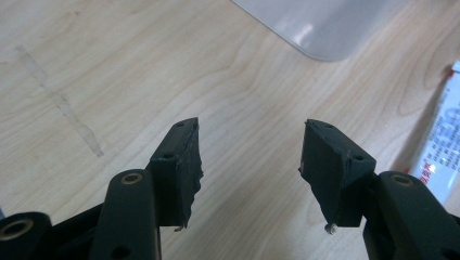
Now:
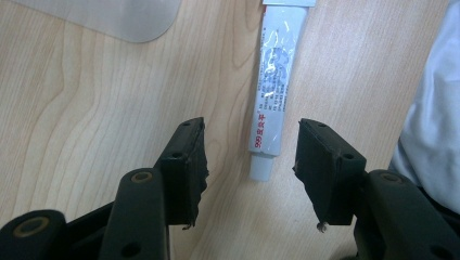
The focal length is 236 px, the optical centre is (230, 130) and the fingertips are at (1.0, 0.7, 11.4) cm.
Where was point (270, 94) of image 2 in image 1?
[444, 149]
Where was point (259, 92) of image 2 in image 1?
[430, 142]
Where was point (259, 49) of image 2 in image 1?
[437, 105]
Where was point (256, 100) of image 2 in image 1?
[424, 148]
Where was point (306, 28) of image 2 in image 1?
out of view
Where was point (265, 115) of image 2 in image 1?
[433, 166]
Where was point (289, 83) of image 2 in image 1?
out of view
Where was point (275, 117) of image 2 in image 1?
[445, 173]
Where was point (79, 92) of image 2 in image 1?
[241, 75]
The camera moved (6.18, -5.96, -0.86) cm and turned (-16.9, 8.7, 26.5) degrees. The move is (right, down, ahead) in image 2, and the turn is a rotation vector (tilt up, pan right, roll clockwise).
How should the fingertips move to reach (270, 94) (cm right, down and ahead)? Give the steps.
Match in image 1: (444, 149)
Lens distortion: small
Corrected for the turn = (444, 149) rotated by (16.9, -8.7, -26.5) degrees = (372, -4)
Parallax in x = 372 - 270 = 102 px
Pixels from centre = 372 - 230 = 142 px
Depth = (focal length * move right - pixels from centre * move ahead) / parallax = (236 * 6.18 - 142 * (-0.86)) / 102 = (1458.48 - (-122.12)) / 102 = 1580.6 / 102 = 15.5 cm
Right of the camera = (x - centre x) * depth / focal length = (270 - 230) * 15.5 / 236 = 2.6 cm
Down from the camera = (y - centre y) * depth / focal length = (94 - 130) * 15.5 / 236 = -2.4 cm
From the fingertips = (right, down, depth) - fingertips = (2.6, -2.4, 15.5) - (1.0, 0.7, 11.4) = (1.6, -3.1, 4.1) cm
Between the fingers? no
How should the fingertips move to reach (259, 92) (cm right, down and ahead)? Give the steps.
Match in image 1: (430, 142)
Lens distortion: small
Corrected for the turn = (430, 142) rotated by (16.9, -8.7, -26.5) degrees = (359, -6)
Parallax in x = 359 - 259 = 100 px
Pixels from centre = 359 - 230 = 129 px
Depth = (focal length * move right - pixels from centre * move ahead) / parallax = (236 * 6.18 - 129 * (-0.86)) / 100 = (1458.48 - (-110.94)) / 100 = 1569.42 / 100 = 15.7 cm
Right of the camera = (x - centre x) * depth / focal length = (259 - 230) * 15.7 / 236 = 1.9 cm
Down from the camera = (y - centre y) * depth / focal length = (92 - 130) * 15.7 / 236 = -2.5 cm
From the fingertips = (right, down, depth) - fingertips = (1.9, -2.5, 15.7) - (1.0, 0.7, 11.4) = (0.9, -3.2, 4.3) cm
Between the fingers? no
